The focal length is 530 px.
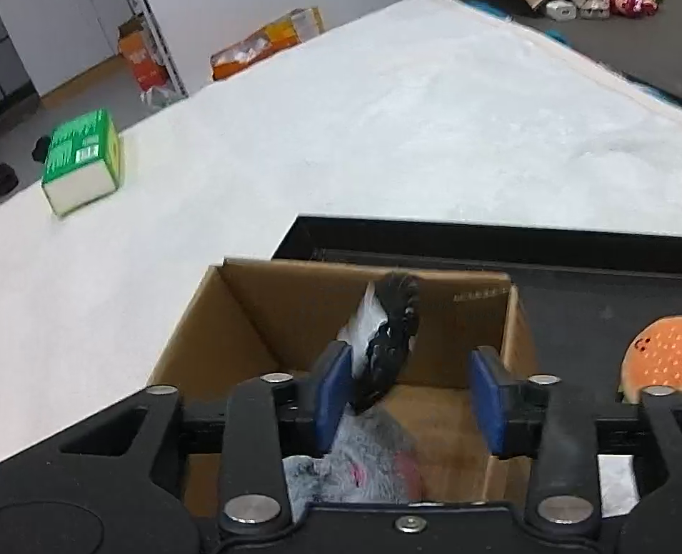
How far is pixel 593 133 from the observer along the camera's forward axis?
1.294 feet

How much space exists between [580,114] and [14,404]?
0.559m

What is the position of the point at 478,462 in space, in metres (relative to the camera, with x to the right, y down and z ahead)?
(0.066, 0.094, 0.249)

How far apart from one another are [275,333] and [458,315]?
0.106 metres

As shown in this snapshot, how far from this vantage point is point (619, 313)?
11.20 inches

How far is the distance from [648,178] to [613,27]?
1.270 ft

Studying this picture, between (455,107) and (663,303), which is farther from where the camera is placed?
(455,107)

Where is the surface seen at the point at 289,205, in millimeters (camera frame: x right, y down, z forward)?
(-45, -61, 457)

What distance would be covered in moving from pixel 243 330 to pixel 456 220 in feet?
0.603

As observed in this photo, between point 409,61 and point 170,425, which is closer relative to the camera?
point 170,425

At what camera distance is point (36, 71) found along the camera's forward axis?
89.16 inches

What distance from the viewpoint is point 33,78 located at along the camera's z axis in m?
2.274

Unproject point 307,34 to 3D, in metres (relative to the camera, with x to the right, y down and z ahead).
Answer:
(-0.114, -0.716, 1.468)

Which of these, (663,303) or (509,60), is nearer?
(663,303)

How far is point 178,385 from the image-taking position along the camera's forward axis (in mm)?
240

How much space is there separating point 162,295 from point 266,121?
254 mm

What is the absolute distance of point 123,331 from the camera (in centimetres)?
41.1

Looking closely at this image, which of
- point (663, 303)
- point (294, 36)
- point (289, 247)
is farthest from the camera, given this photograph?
point (294, 36)

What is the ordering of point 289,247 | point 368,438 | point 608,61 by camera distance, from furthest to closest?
point 608,61
point 289,247
point 368,438

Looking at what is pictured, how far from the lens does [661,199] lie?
326mm

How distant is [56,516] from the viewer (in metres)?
0.055

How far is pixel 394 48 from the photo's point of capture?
61.3cm

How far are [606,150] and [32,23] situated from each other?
271.9 centimetres
